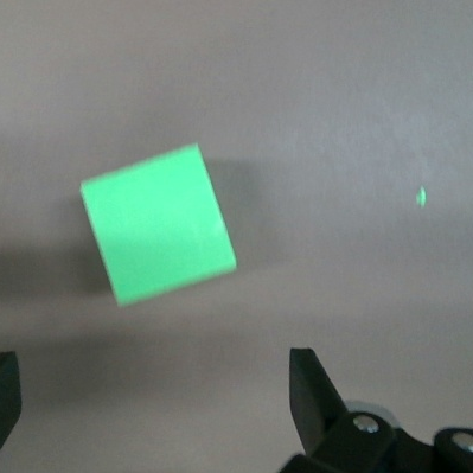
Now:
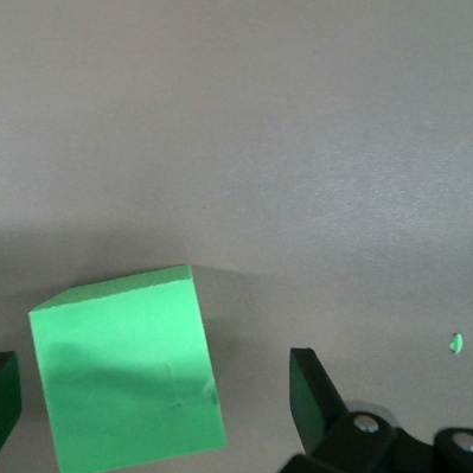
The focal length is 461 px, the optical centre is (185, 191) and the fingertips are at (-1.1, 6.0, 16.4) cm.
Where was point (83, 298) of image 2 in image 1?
[119, 172]
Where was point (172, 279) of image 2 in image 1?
[184, 152]
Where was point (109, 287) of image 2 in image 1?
[137, 163]
